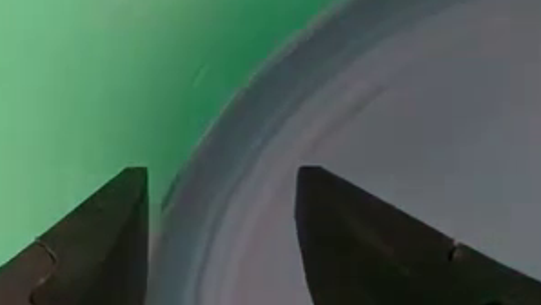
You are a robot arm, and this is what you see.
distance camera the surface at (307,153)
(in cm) It's roughly 13.8 cm from the lens.
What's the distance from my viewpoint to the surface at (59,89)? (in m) Estimated at 0.131 m.
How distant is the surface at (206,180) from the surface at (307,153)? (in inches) 1.0 in
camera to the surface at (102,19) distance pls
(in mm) Close to 127 mm.
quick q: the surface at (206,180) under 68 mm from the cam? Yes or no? No.
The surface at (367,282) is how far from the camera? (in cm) I'd estimate 8.2 cm.
